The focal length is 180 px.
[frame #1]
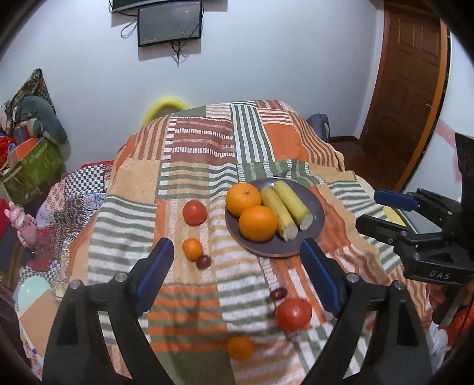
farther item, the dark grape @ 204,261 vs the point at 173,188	The point at 173,188.
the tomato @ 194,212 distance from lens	33 cm.
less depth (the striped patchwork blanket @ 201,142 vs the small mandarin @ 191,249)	The small mandarin.
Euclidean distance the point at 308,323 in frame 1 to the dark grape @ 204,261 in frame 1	19 cm.
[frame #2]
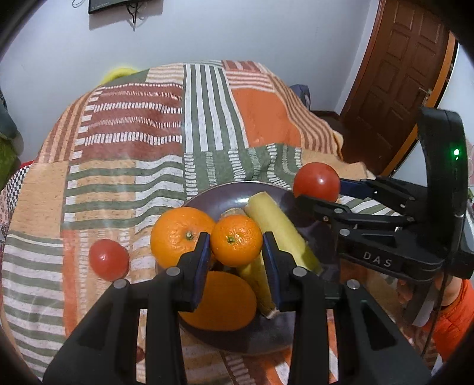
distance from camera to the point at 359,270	17 cm.
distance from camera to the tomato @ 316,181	15 cm.
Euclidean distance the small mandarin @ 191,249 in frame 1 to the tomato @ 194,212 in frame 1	8 cm.
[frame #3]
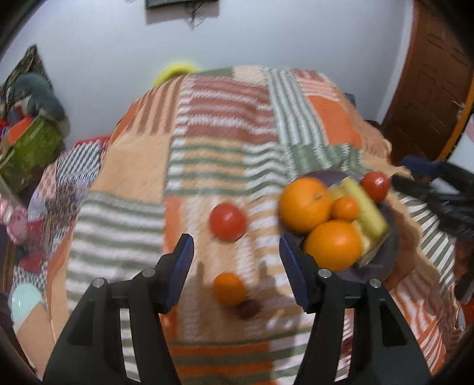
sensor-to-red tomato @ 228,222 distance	20 cm.
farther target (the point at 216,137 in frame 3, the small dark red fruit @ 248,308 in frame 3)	The point at 216,137 in frame 3.
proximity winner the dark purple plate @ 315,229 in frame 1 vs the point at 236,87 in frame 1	The dark purple plate @ 315,229 in frame 1.
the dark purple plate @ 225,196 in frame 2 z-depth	22 cm.
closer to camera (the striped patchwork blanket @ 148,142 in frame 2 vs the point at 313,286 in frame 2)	The point at 313,286 in frame 2.
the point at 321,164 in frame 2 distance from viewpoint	16 cm.
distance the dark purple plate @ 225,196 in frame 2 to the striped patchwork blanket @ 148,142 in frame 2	16 cm.
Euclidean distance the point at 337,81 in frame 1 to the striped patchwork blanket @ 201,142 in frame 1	168 cm.
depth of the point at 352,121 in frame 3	38 cm.
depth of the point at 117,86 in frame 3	81 cm.
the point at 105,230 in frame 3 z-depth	17 cm.
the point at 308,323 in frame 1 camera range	19 cm.
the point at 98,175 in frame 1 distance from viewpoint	60 cm.
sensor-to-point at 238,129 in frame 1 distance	55 cm.
